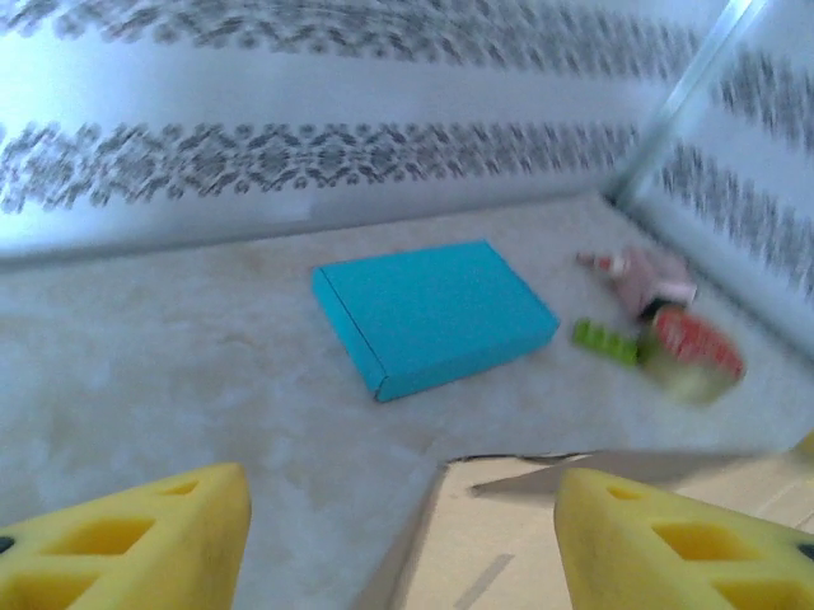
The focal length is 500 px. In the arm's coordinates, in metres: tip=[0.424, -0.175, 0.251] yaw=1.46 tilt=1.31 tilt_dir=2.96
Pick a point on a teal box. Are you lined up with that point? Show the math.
Teal box: pixel (422, 318)
Where the gripper would land if lowered vertically: below the picture
Gap right in the picture ≈ 0.071 m
Gap up in the picture ≈ 0.269 m
Picture right, in the arm's axes = (cos(yaw), sin(yaw)) = (cos(1.46), sin(1.46)) = (0.111, 0.994)
Picture up, in the arm's axes = (-sin(yaw), cos(yaw)) = (-0.994, 0.111)
Move = gap right × picture right + gap up × picture up = 0.071 × (0.111, 0.994) + 0.269 × (-0.994, 0.111) = (-0.260, 0.100) m
Target = tip + move = (0.424, -0.175) + (-0.260, 0.100) = (0.164, -0.075) m
Distance to move = √((-0.260)² + 0.100²) = 0.279 m
Lined up (within 0.02 m)? 0.279 ≥ 0.02, so no
